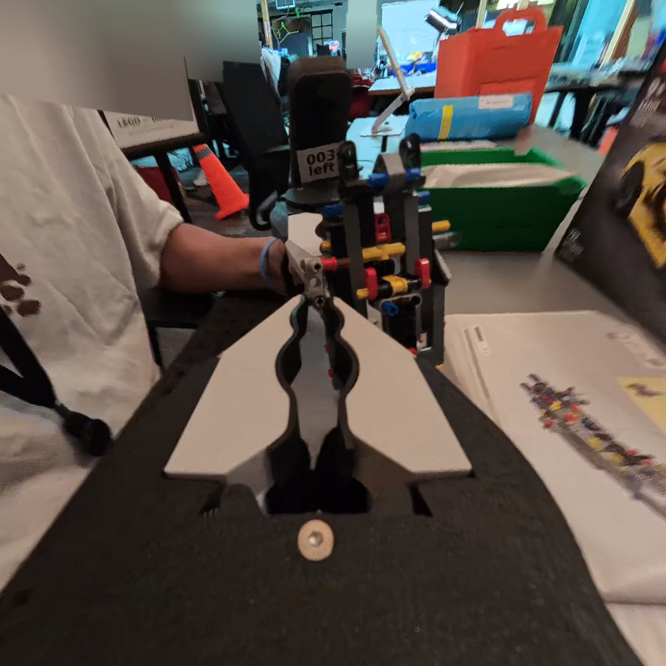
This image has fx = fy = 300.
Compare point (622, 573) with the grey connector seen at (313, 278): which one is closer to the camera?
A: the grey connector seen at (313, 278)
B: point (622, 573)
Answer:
A: the grey connector seen at (313, 278)
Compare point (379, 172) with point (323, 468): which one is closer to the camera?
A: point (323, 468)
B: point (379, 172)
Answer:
B: point (379, 172)
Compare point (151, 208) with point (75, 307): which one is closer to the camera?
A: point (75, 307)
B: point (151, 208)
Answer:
A: point (75, 307)
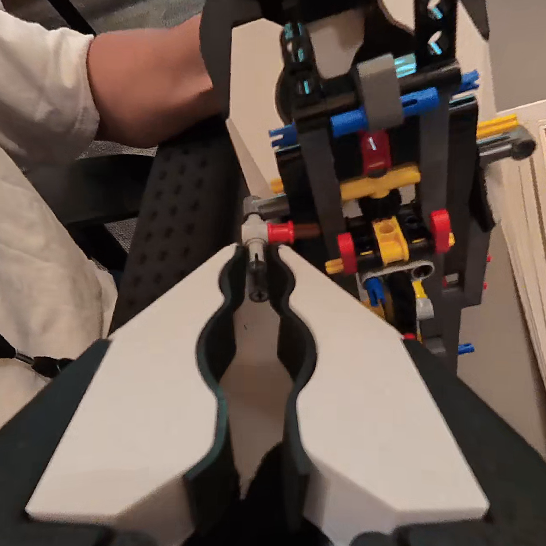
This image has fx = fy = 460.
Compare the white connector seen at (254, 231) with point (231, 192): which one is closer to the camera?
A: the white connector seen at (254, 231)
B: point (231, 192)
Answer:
A: the white connector seen at (254, 231)
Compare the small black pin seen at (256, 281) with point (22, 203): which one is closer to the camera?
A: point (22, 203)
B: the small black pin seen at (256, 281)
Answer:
B: the small black pin seen at (256, 281)
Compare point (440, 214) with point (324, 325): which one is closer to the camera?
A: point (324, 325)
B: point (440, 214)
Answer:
A: point (324, 325)
